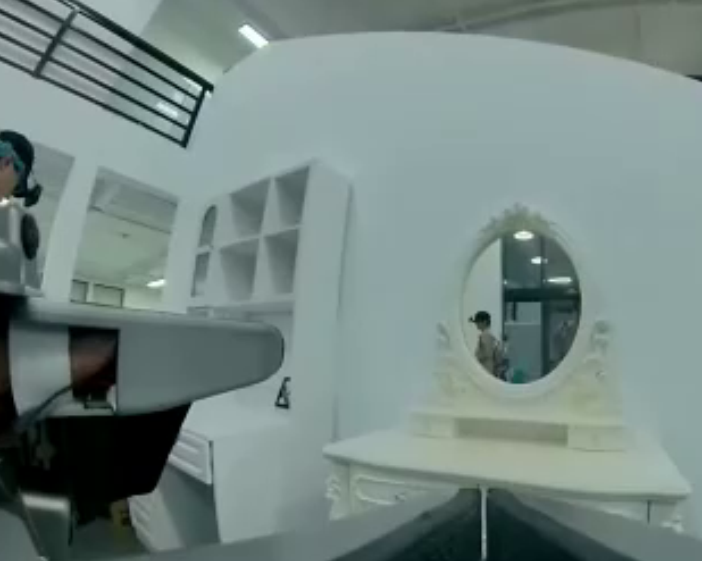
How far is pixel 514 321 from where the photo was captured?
112.0 centimetres

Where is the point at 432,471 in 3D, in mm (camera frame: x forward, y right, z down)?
(745, 172, 463)

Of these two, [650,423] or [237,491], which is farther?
[237,491]

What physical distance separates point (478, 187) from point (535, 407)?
877mm

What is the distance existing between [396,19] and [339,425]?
17.305ft

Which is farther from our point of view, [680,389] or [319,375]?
[319,375]

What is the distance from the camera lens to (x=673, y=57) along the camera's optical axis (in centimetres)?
295.2

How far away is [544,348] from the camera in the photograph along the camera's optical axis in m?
1.028

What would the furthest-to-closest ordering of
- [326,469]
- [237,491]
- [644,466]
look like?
[326,469], [237,491], [644,466]

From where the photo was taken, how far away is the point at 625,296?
85.8cm

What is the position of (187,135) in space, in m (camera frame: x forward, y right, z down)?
(3.183, -1.536, -1.298)

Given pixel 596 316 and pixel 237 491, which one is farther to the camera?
pixel 237 491

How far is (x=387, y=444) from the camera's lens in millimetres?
1001

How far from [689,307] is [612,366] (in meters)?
0.333

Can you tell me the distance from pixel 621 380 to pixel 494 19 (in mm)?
5157

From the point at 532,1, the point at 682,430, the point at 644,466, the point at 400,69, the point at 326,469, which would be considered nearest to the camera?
the point at 644,466

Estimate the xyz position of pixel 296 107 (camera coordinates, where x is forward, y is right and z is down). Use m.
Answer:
(2.184, -0.386, -1.071)

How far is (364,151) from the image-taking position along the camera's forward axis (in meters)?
1.719

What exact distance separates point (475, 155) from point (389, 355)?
899 mm

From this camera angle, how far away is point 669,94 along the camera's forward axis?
0.883 metres

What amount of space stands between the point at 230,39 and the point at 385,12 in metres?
2.105

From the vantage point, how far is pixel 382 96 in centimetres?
174.9

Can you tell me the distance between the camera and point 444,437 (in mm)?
1040
